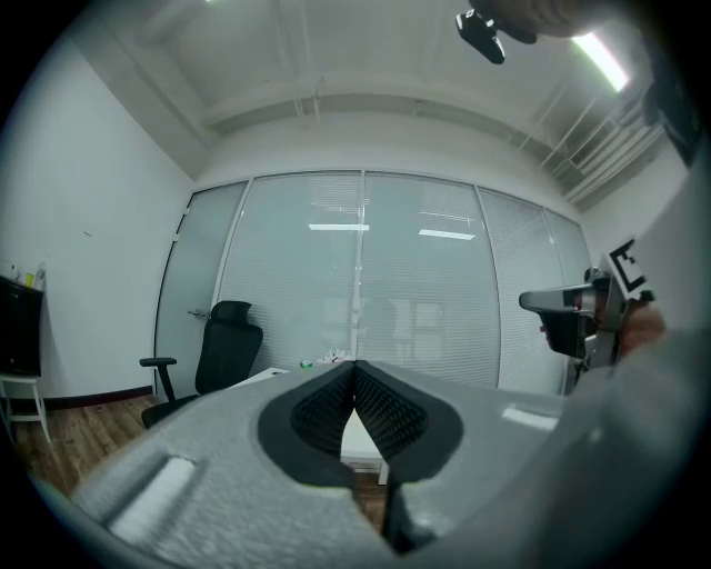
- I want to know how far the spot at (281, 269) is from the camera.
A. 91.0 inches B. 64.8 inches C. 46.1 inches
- C.
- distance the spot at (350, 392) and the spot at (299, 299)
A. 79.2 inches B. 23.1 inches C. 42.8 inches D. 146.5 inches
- C.
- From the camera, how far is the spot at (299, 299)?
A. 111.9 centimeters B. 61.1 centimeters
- A.
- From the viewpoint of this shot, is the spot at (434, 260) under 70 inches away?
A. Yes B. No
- A.
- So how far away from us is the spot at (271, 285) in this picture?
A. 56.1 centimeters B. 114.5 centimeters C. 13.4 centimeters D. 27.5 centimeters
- B.
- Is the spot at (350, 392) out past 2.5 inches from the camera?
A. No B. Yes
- B.
